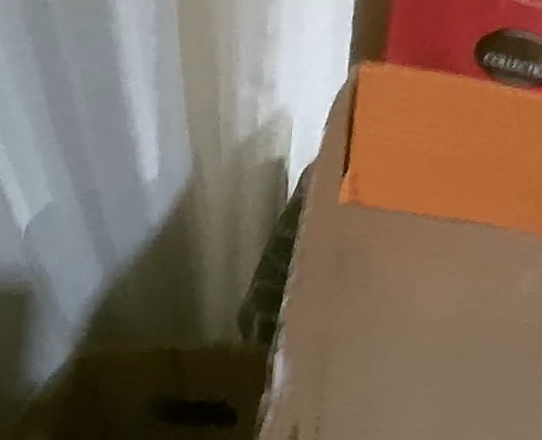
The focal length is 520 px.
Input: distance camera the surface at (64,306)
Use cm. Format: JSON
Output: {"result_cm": 35.0}
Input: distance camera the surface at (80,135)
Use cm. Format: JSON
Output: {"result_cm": 28.0}
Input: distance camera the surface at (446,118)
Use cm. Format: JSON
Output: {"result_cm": 26.4}
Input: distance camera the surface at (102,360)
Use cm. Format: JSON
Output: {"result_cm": 40.7}
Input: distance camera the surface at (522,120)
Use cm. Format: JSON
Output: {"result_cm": 25.3}
